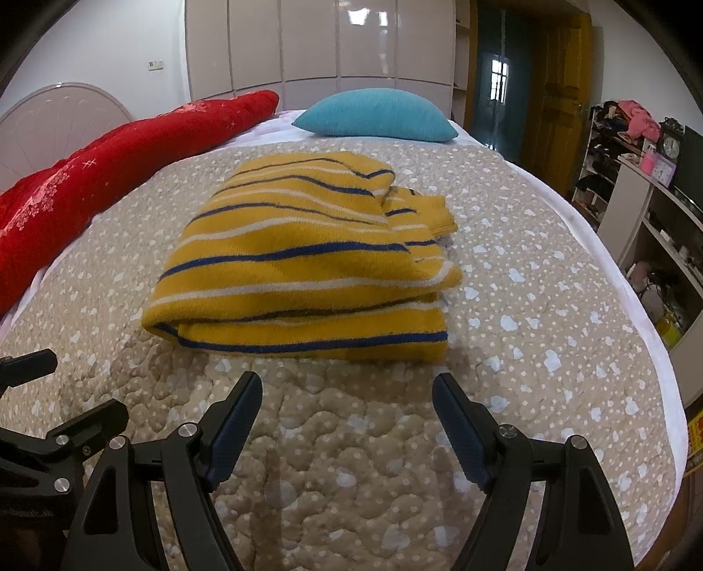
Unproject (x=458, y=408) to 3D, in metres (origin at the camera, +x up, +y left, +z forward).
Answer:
(-0.038, -0.039, 0.084)

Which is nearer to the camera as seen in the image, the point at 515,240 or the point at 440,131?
the point at 515,240

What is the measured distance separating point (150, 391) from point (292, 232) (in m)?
0.14

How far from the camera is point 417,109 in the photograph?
56.5 cm

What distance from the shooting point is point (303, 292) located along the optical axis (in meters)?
0.15

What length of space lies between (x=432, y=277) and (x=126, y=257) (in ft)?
1.20

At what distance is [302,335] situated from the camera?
153 millimetres

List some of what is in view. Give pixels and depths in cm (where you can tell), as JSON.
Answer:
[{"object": "teal pillow", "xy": [373, 113], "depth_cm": 57.3}, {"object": "yellow sweater", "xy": [302, 259], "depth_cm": 14.8}, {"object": "long red blanket", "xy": [110, 162]}]

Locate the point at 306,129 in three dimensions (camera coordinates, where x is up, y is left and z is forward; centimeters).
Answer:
(46.4, 11.3, 62.2)

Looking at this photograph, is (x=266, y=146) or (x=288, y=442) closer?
(x=288, y=442)

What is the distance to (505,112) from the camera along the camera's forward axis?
209.4cm

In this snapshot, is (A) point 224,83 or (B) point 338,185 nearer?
(B) point 338,185

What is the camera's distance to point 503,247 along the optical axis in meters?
0.24

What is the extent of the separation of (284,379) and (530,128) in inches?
136.05

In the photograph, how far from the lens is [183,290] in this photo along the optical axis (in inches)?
5.82

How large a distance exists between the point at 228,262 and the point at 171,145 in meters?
0.67

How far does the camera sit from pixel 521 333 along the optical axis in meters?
0.17

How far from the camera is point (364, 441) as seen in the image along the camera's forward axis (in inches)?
4.97
